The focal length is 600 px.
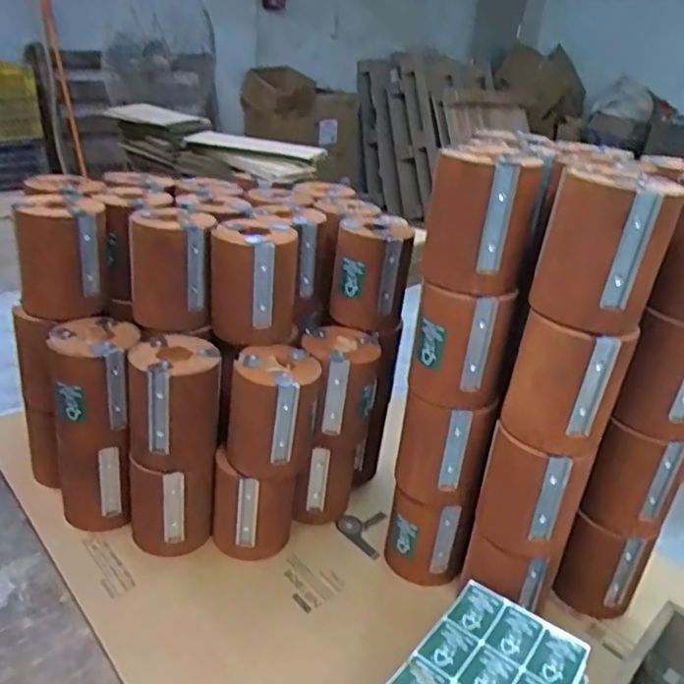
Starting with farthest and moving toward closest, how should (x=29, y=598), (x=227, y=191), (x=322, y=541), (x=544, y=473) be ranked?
(x=227, y=191) > (x=322, y=541) > (x=29, y=598) > (x=544, y=473)

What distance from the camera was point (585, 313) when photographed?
41.7cm

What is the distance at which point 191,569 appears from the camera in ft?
1.885

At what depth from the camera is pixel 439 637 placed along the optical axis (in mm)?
468

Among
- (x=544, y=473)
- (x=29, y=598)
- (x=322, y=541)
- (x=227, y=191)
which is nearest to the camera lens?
(x=544, y=473)

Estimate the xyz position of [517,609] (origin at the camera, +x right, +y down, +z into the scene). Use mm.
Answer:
(143, 218, 490)

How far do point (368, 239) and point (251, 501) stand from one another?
0.274 meters

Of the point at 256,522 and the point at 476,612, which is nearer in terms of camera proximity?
the point at 476,612

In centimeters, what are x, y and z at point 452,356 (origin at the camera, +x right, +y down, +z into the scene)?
(9.0, 1.2, 48.9)

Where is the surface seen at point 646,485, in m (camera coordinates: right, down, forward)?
(0.258, 0.122, 0.511)

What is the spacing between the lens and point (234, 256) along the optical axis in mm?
539

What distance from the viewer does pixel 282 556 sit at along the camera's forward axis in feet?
1.954

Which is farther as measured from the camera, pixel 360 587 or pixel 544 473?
pixel 360 587

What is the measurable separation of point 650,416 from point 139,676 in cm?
46.4

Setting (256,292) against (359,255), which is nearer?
(256,292)

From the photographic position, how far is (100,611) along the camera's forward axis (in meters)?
0.526

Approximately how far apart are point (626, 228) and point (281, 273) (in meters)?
0.294

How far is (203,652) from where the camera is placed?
0.508m

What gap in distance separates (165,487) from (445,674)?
0.924 ft

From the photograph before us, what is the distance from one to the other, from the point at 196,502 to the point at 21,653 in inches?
7.03

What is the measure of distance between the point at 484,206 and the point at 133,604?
451 mm

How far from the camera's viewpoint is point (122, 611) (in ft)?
1.734

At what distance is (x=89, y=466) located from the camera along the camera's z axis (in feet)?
1.886
